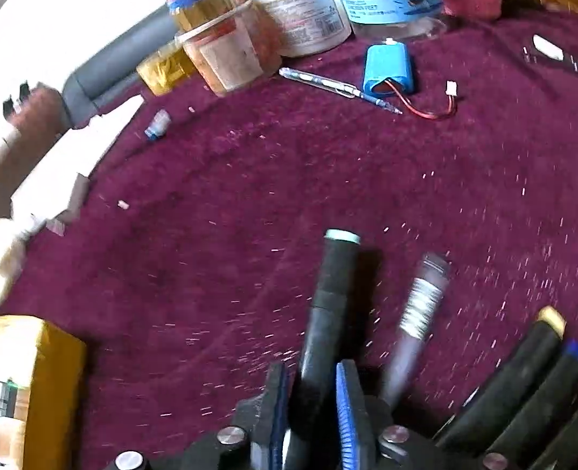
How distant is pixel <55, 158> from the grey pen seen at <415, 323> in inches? About 25.2in.
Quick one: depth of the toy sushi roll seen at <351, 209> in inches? No toy sushi roll in view, so I can't say.
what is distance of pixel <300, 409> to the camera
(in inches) About 4.2in from the camera.
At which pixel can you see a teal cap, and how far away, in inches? <326, 312>, 4.8in
